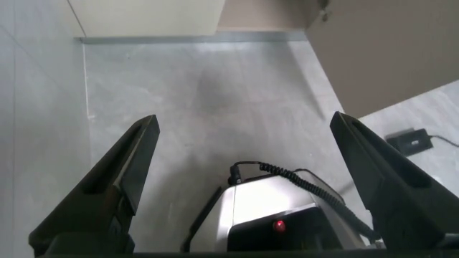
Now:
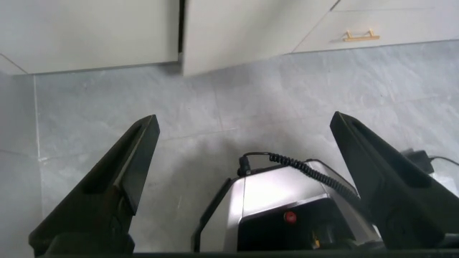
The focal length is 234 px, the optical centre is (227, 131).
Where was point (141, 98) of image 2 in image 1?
[178, 69]
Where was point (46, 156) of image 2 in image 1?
[94, 114]
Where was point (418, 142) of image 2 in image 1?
[418, 123]
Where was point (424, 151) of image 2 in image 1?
[424, 129]
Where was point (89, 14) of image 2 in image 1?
out of view
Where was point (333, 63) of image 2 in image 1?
hidden
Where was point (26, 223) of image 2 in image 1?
[82, 168]
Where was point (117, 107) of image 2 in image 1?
[157, 75]
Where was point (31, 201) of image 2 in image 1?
[84, 150]
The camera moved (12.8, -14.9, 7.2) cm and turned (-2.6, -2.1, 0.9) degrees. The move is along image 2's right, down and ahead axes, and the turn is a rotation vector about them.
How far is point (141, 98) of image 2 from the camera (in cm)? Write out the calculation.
Match in image 1: (178, 69)
Lens distortion: small
With the camera's turn undone = (178, 69) rotated by (2.6, 2.1, -0.9) degrees = (185, 59)
Parallax in x = 185 - 141 = 44 px
Pixels from centre = 185 - 227 = -42 px
Depth = (focal length × move right - pixels from centre × move ahead) / parallax = (234 × 12.8 - (-42) × 7.2) / 44 = (2995.2 - (-302.4)) / 44 = 3297.6 / 44 = 74.9 cm
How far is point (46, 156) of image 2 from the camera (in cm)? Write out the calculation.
Match in image 1: (94, 114)
Lens distortion: small
With the camera's turn undone = (94, 114) rotated by (2.6, 2.1, -0.9) degrees = (104, 106)
Parallax in x = 104 - 46 = 58 px
Pixels from centre = 104 - 227 = -123 px
Depth = (focal length × move right - pixels from centre × move ahead) / parallax = (234 × 12.8 - (-123) × 7.2) / 58 = (2995.2 - (-885.6)) / 58 = 3880.8 / 58 = 66.9 cm
